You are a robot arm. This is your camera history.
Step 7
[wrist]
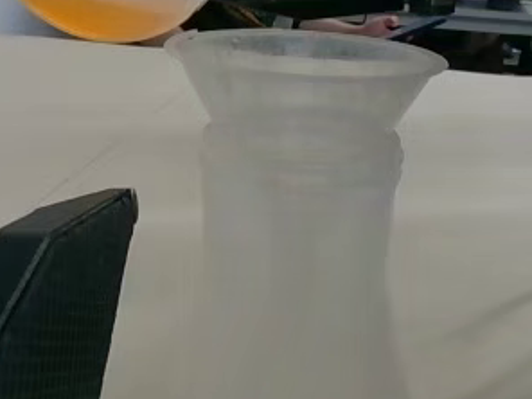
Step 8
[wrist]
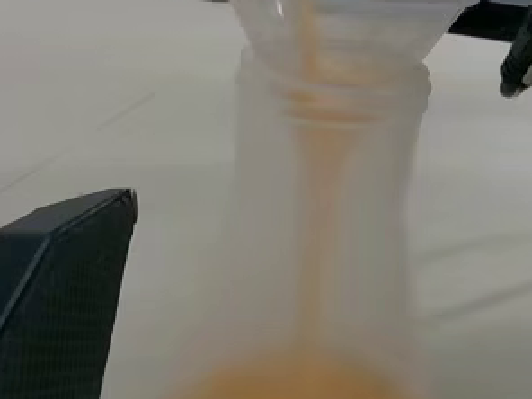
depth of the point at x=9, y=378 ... 65 mm
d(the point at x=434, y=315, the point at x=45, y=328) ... 248 mm
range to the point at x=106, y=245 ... 91 mm
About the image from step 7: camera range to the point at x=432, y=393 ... 279 mm
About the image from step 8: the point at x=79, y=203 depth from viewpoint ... 93 mm
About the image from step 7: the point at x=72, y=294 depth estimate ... 78 mm
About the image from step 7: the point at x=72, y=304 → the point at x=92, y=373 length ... 11 mm
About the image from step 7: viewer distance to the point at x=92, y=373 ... 85 mm
